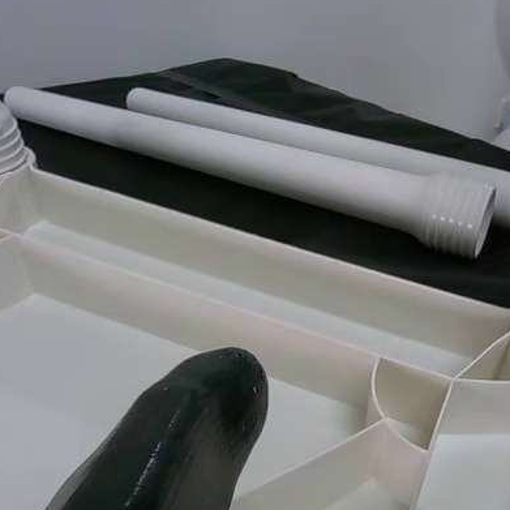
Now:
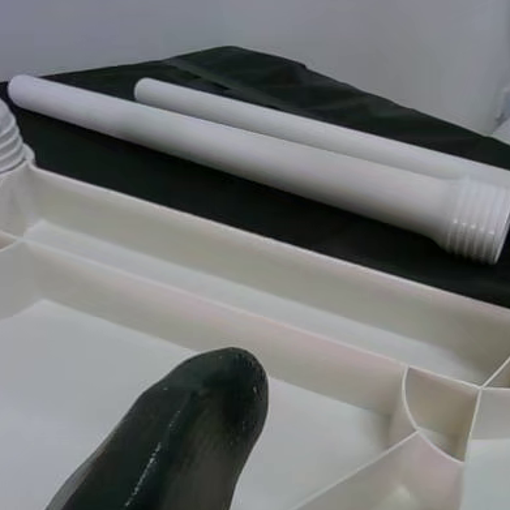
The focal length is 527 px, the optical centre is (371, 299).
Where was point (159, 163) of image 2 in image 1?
[150, 168]
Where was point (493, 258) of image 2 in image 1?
[473, 252]
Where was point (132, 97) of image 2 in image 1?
[124, 105]
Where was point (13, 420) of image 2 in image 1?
[2, 408]
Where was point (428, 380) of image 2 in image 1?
[400, 366]
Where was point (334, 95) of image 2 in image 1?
[324, 101]
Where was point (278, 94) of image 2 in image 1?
[269, 100]
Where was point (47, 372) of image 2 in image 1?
[36, 364]
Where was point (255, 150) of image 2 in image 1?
[241, 153]
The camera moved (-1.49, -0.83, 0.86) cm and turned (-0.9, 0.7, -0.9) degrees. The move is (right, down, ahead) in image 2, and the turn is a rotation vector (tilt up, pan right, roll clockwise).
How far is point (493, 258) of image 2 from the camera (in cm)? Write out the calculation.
Match in image 1: (473, 252)
Lens distortion: small
With the camera's turn undone = (473, 252) rotated by (0.9, -0.7, 0.9) degrees = (467, 245)
Parallax in x = 467 - 493 = -26 px
Pixels from centre = 467 - 371 = 96 px
Depth = (focal length · move right - pixels from centre · move ahead) / parallax = (527 · (-1.49) - 96 · 0.86) / (-26) = (-785.23 - 82.56) / (-26) = -867.79 / (-26) = 33.4 cm
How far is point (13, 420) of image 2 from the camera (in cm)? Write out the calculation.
Match in image 1: (2, 408)
Lens distortion: small
With the camera's turn undone = (2, 408) rotated by (0.9, -0.7, 0.9) degrees = (-8, 394)
Parallax in y = 394 - 420 = -26 px
Pixels from centre = 394 - 299 = 95 px
Depth = (focal length · move down - pixels from centre · move ahead) / parallax = (527 · (-0.83) - 95 · 0.86) / (-26) = (-437.41 - 81.7) / (-26) = -519.11 / (-26) = 20.0 cm
